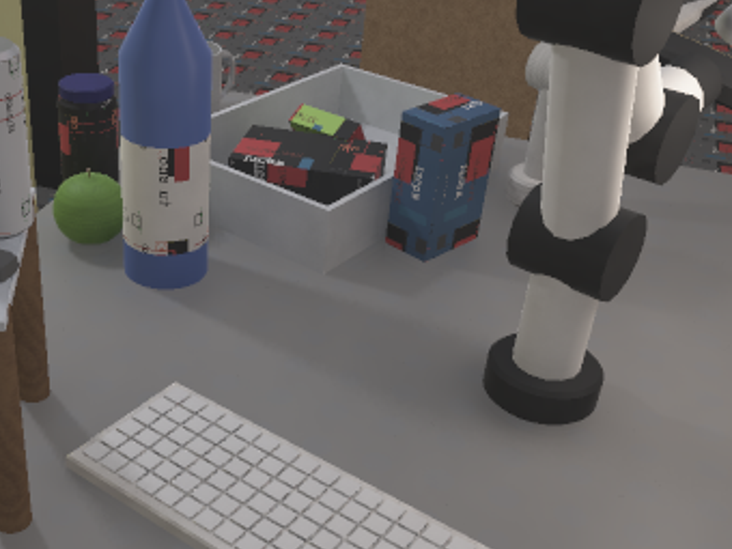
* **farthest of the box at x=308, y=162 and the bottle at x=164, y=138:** The box
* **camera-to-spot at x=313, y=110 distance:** 124.3 cm
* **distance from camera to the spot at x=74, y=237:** 103.0 cm
